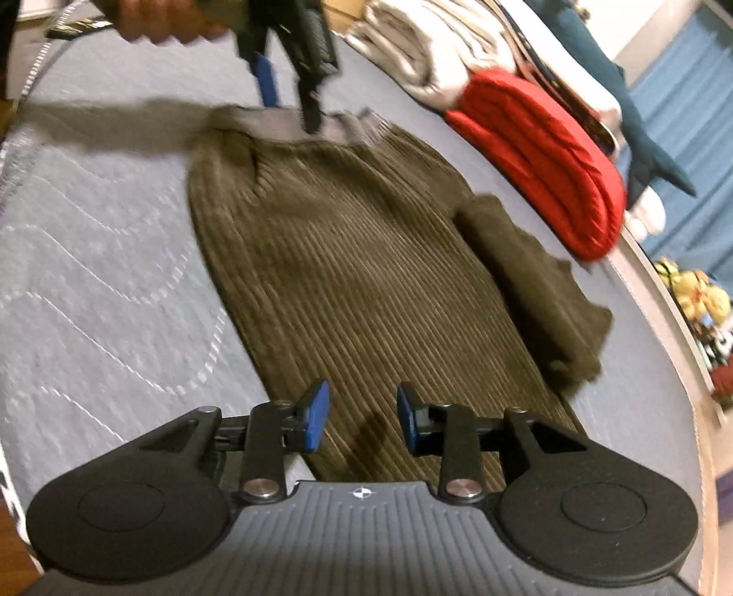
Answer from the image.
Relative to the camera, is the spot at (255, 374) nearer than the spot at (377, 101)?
Yes.
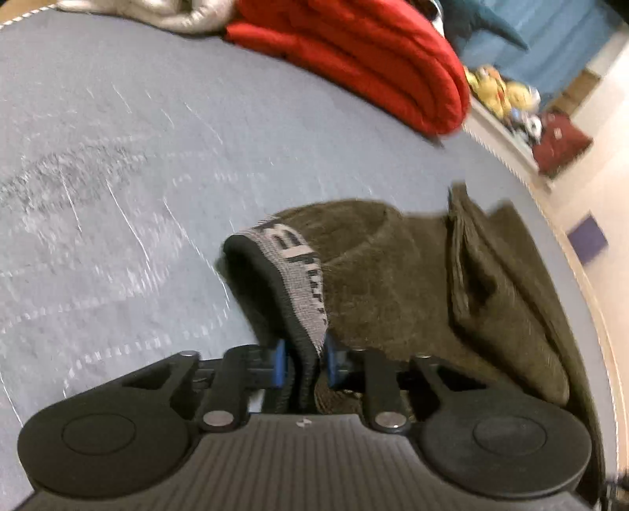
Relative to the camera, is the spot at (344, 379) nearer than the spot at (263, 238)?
Yes.
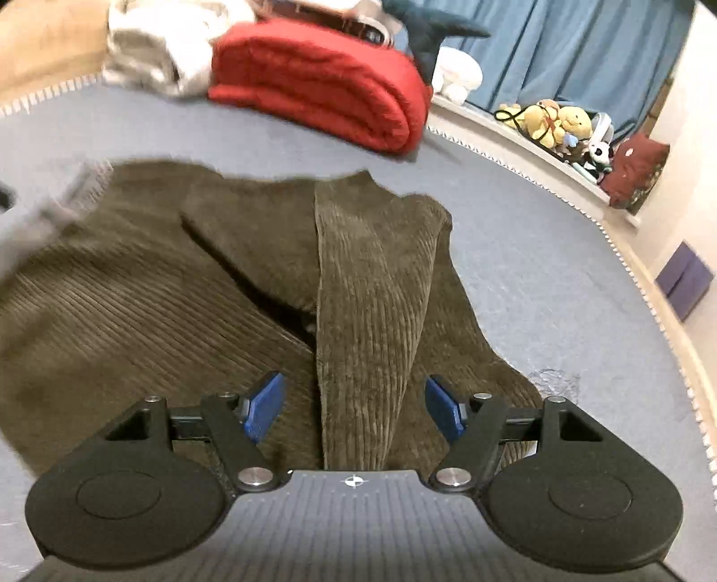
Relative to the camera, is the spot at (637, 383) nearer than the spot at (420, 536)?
No.
